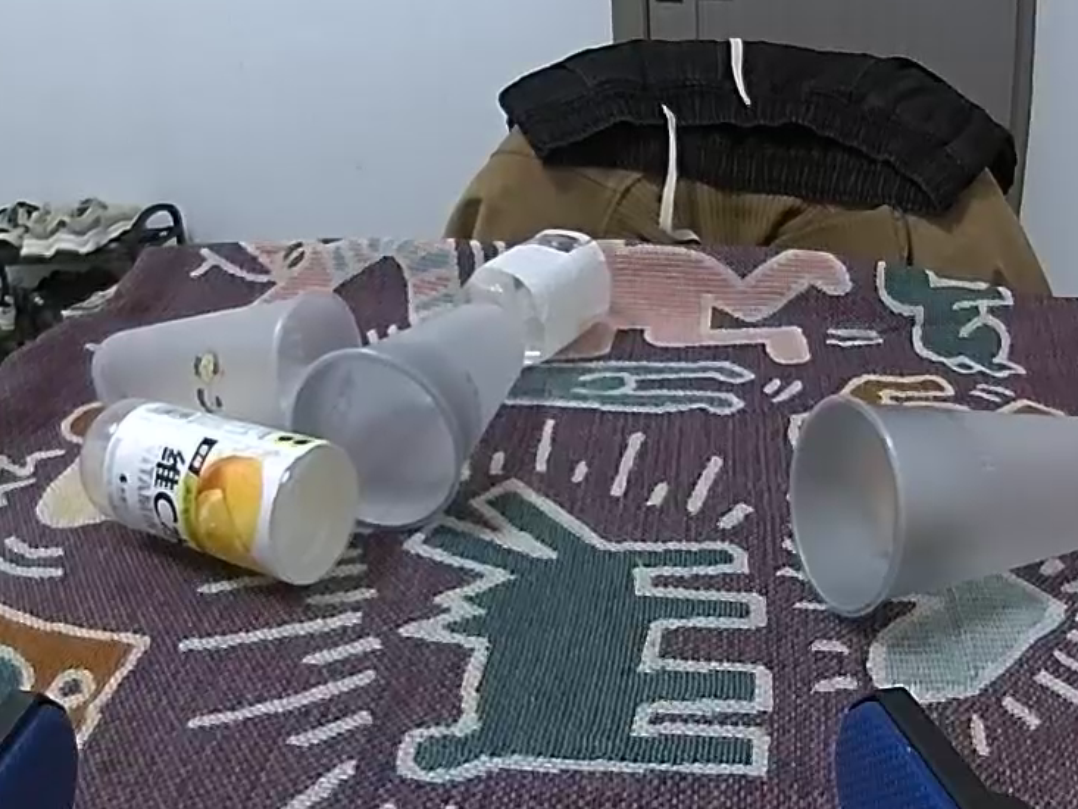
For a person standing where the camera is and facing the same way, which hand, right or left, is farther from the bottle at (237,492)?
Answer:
right
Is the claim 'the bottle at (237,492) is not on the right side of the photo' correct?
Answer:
yes
